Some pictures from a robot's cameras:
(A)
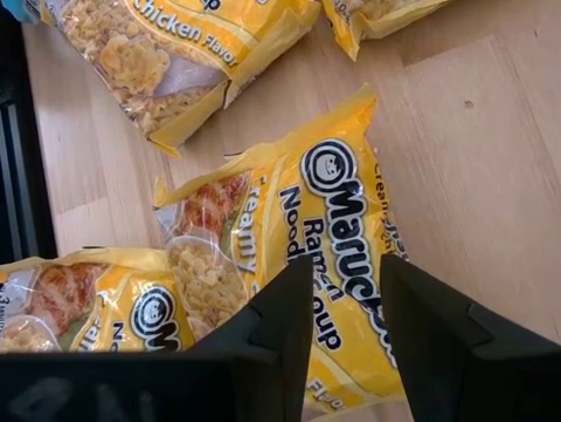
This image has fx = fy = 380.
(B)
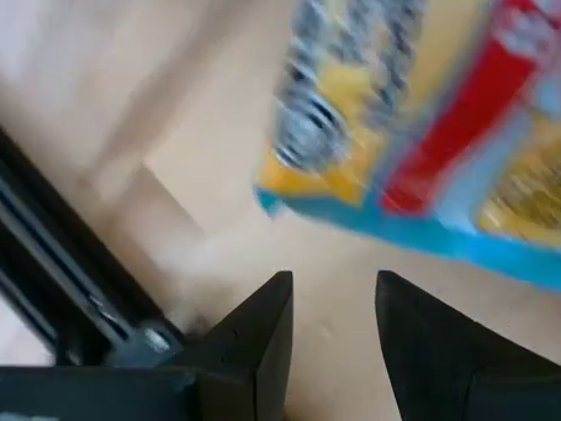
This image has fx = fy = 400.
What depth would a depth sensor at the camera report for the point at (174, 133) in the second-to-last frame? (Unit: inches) approximately 7.9 inches
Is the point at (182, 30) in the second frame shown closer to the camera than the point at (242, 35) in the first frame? yep
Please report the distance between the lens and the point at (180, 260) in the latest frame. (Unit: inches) approximately 8.1 inches
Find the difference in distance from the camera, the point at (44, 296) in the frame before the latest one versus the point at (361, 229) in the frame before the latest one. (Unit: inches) approximately 2.0 inches
